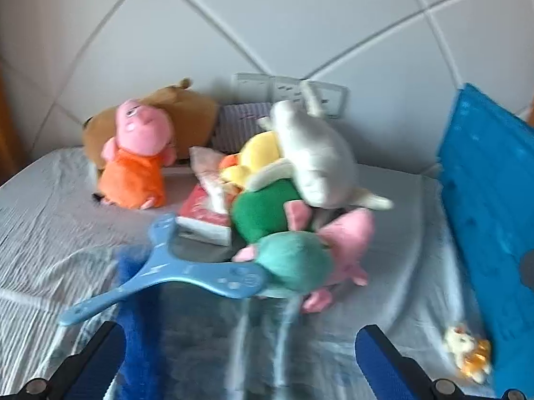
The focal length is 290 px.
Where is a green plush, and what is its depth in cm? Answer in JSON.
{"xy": [298, 259], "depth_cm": 31.9}
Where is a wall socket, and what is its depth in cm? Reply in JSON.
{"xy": [250, 88], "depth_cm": 58.2}
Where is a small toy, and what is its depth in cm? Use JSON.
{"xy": [142, 148], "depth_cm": 44.8}
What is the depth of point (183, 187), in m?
0.56
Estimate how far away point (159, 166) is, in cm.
49.3
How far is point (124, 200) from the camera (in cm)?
48.9
